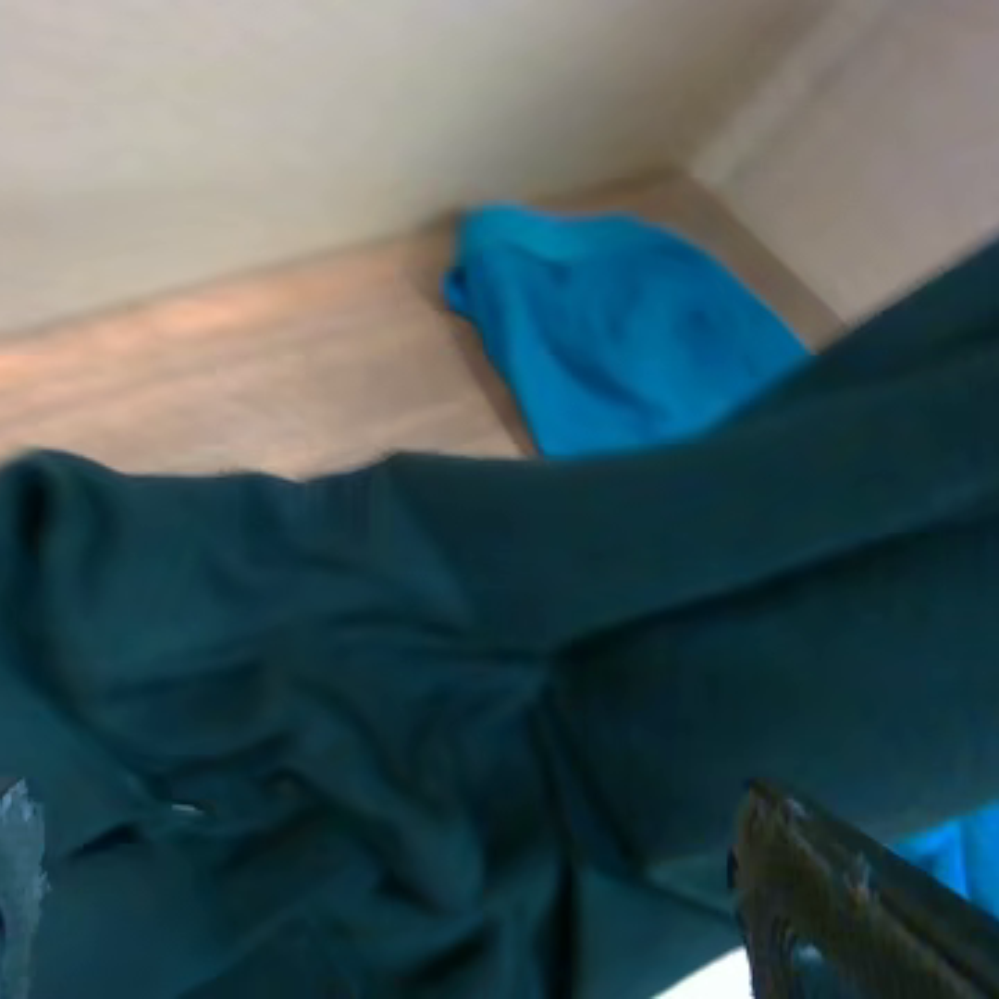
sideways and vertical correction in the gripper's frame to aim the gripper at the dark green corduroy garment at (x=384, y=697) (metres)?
0.004 m left / 0.128 m down

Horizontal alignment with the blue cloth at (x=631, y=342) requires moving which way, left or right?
Right

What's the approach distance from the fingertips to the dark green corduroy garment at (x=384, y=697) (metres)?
0.182 m

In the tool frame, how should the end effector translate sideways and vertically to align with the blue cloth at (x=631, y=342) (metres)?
0.131 m right / 0.069 m down

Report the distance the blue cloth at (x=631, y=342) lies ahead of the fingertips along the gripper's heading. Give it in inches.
16.4 in

